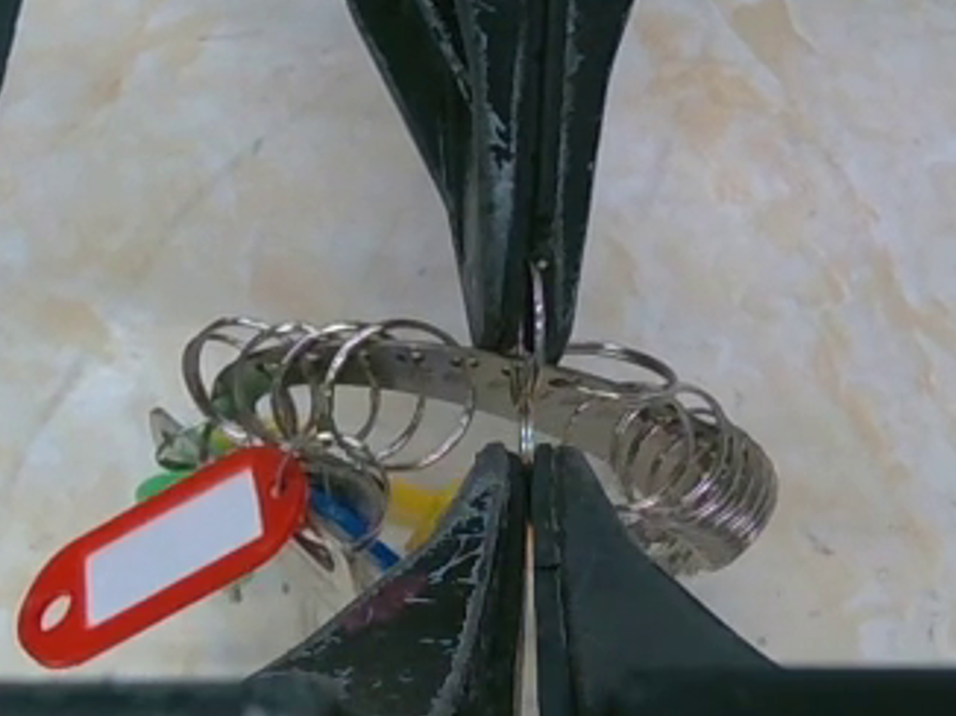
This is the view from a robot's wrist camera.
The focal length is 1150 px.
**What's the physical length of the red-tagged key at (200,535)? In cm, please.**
4.7 cm.

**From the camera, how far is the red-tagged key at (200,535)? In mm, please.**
165 mm.

